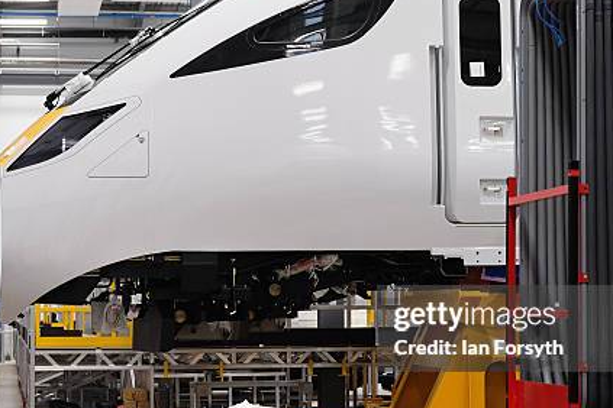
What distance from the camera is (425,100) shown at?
8810 mm

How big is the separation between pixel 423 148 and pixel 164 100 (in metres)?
1.77

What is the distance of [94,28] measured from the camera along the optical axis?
35.8 meters

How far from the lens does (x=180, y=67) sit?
8991 mm

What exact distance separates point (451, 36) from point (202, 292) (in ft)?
8.31

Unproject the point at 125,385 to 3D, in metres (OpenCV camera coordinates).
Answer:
(-2.26, 2.27, 16.55)

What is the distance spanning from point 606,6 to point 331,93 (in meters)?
4.34

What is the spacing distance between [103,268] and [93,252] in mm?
165

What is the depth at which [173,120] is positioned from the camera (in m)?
8.94

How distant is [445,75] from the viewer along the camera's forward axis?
8830 mm

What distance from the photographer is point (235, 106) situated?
886cm

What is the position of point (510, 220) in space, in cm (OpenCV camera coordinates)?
(79, 6, 512)

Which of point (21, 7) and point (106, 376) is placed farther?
point (21, 7)

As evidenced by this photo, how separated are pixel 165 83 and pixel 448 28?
76.0 inches

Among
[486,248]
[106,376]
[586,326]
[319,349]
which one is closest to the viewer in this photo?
[586,326]

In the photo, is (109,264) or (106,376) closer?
(109,264)

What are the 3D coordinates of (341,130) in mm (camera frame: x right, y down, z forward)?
(230, -484, 8818)

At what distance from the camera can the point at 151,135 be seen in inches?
353

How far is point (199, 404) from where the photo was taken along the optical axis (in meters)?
15.0

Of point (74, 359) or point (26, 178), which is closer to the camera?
point (26, 178)

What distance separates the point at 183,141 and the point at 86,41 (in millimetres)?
29522

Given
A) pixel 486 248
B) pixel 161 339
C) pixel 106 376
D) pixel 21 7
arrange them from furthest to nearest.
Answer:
pixel 21 7 → pixel 106 376 → pixel 161 339 → pixel 486 248

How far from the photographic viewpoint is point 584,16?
4.59 meters
